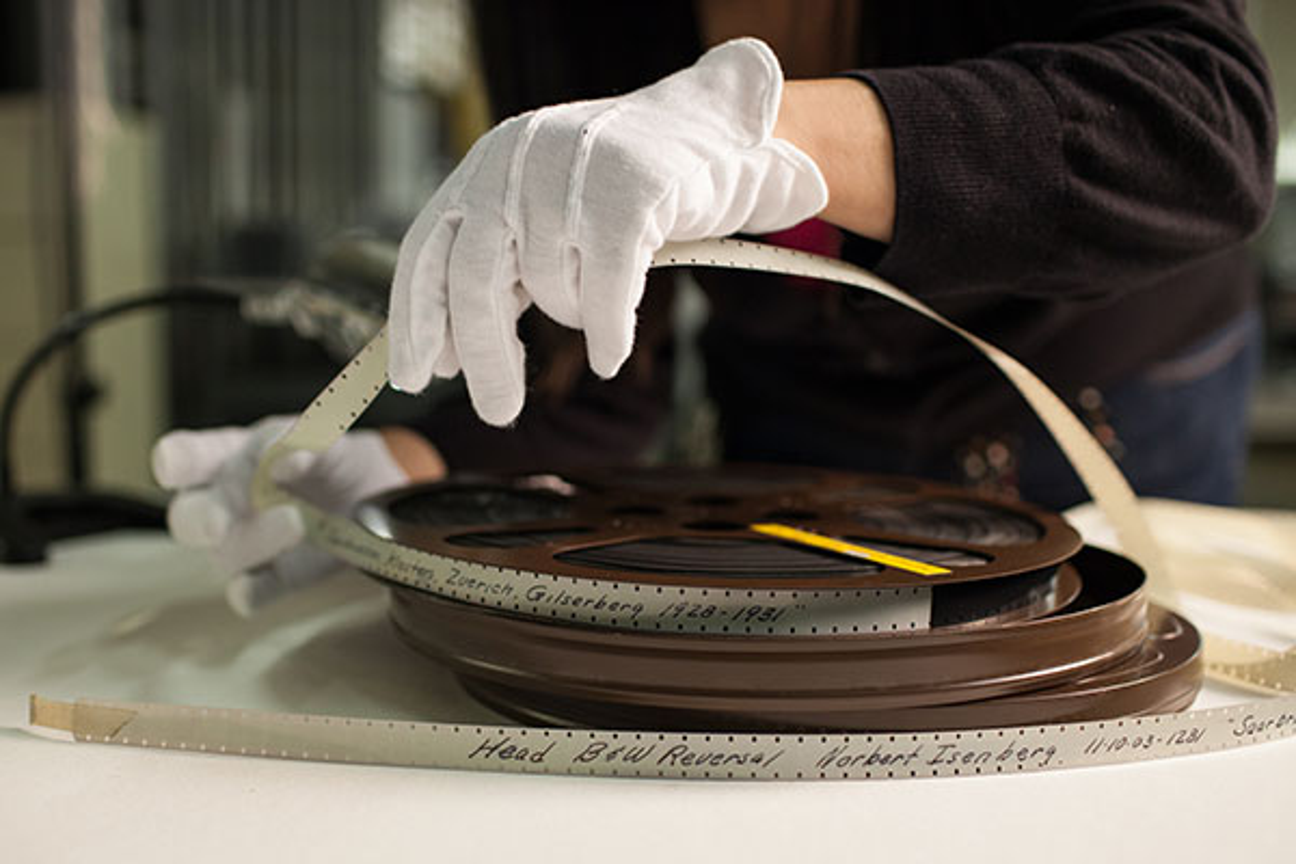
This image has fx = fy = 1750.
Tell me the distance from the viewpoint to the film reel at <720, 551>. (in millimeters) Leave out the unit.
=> 681
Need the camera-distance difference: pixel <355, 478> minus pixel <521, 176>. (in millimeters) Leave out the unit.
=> 288
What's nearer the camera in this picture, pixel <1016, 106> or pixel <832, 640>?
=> pixel <832, 640>
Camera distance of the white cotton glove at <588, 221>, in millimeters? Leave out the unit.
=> 620
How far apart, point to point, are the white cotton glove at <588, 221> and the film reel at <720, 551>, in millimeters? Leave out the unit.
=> 144
